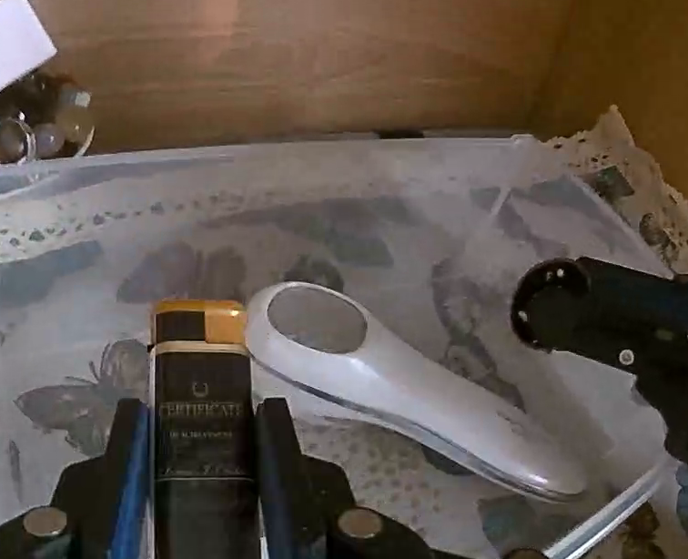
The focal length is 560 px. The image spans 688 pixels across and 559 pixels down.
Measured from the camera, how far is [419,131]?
431 mm

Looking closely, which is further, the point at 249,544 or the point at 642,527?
the point at 642,527

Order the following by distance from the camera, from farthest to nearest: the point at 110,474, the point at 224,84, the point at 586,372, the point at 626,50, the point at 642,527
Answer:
the point at 626,50 > the point at 224,84 > the point at 586,372 > the point at 642,527 > the point at 110,474

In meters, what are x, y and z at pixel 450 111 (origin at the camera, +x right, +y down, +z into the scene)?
(0.092, -0.135, 0.441)

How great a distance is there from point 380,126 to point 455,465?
279mm

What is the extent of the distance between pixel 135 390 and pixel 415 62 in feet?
1.021

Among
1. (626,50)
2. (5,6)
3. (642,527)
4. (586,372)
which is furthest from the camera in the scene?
(626,50)

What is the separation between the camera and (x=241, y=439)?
0.112 m

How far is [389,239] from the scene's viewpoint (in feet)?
0.957

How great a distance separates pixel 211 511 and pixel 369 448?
0.101m

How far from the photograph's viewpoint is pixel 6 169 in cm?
14.3

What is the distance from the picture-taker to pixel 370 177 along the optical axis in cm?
32.2

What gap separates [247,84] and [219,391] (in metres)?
0.258

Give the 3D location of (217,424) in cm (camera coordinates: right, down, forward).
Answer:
(-2.6, 3.1, 11.2)

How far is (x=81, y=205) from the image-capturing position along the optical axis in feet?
0.705

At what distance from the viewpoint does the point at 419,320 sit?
254 millimetres

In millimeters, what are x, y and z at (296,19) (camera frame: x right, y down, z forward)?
(-23, -158, 316)

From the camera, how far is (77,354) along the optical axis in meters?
0.185

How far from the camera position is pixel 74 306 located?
200mm

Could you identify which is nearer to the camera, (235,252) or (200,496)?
(200,496)

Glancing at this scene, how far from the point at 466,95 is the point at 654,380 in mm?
350

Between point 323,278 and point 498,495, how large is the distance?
0.403 ft

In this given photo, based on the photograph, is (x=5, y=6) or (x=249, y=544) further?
(x=5, y=6)
